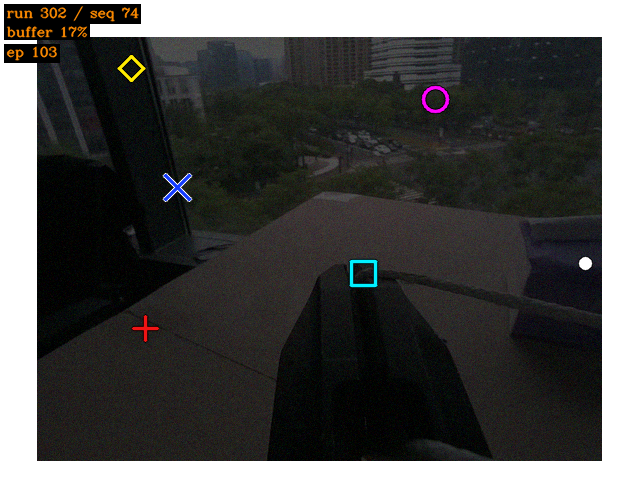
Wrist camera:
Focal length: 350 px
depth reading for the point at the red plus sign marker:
36.6 centimetres.
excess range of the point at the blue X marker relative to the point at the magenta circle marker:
33.3 centimetres.
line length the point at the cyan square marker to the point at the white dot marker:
28.5 centimetres.
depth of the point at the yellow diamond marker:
102.8 centimetres.
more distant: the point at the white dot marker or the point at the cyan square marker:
The point at the white dot marker.
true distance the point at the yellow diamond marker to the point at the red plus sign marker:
98.4 centimetres.
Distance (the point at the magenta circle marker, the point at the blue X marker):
87.3 centimetres.
